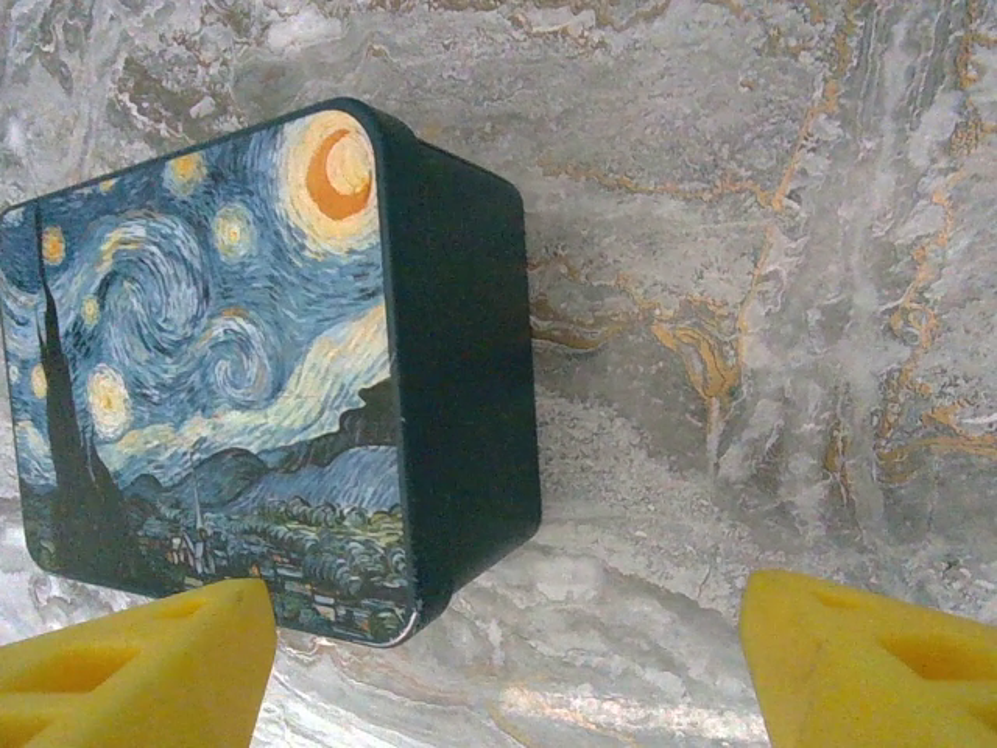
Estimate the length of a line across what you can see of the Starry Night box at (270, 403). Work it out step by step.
Physical span ≈ 12.6 cm
Edges: (254, 128), (283, 624)
Apparent span = √((283 − 254)² + (624 − 128)²) = 497 px
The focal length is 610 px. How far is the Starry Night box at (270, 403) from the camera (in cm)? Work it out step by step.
Distance from the camera = focal length × physical span ÷ apparent span = 610 × 12.6 ÷ 497 = 15.5 cm
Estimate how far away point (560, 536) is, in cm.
20.1
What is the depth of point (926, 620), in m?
0.073
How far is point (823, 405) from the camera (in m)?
0.163
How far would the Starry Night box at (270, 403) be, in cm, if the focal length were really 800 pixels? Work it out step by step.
Distance from the camera = focal length × physical span ÷ apparent span = 800 × 12.6 ÷ 497 = 20.3 cm
